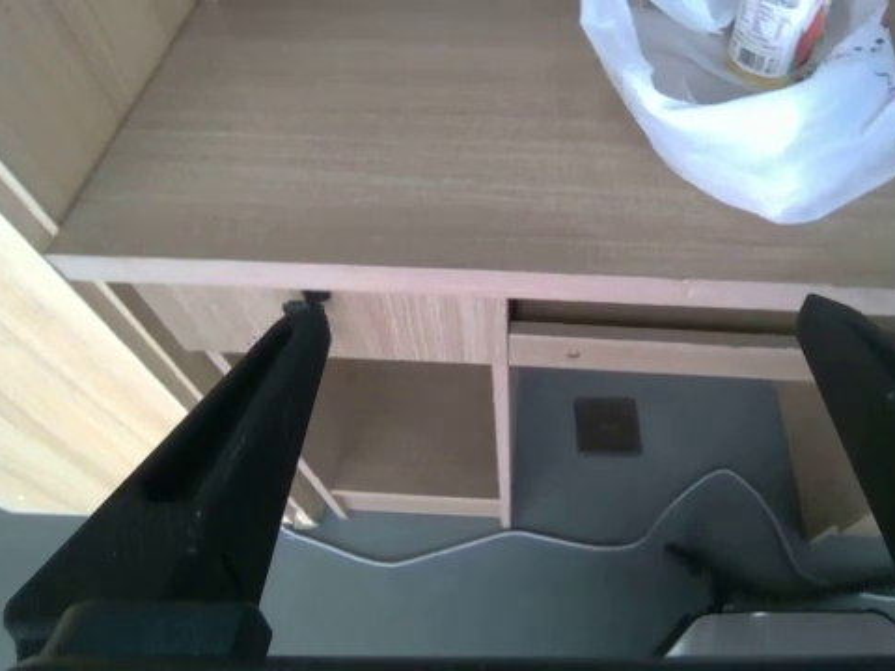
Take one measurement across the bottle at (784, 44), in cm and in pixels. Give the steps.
True size ~ 6.5 cm
Endpoints: (729, 44), (817, 44)
Size in the image = 817 - 729 = 88 px
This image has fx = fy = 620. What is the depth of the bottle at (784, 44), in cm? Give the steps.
Distance from the camera = focal length * true size / size in the image = 620 * 6.5 / 88 = 45.8 cm
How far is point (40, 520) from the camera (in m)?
1.050
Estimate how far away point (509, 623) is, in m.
0.930
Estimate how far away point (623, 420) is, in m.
1.102
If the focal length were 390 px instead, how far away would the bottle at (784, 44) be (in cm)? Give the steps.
Distance from the camera = focal length * true size / size in the image = 390 * 6.5 / 88 = 28.8 cm
